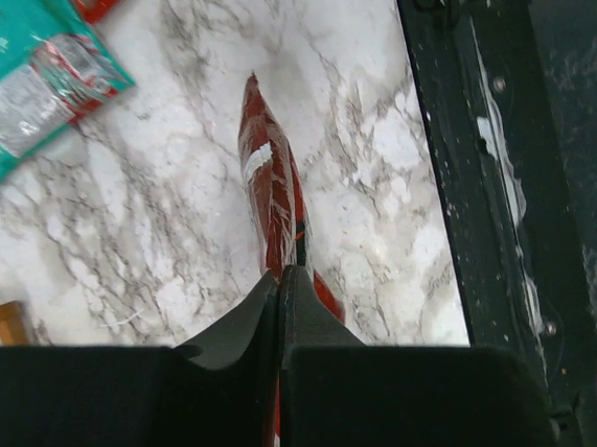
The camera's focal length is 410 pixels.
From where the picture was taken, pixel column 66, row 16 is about 0.338 m away.
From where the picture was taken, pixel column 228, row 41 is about 0.368 m away.
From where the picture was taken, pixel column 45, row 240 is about 0.359 m away.
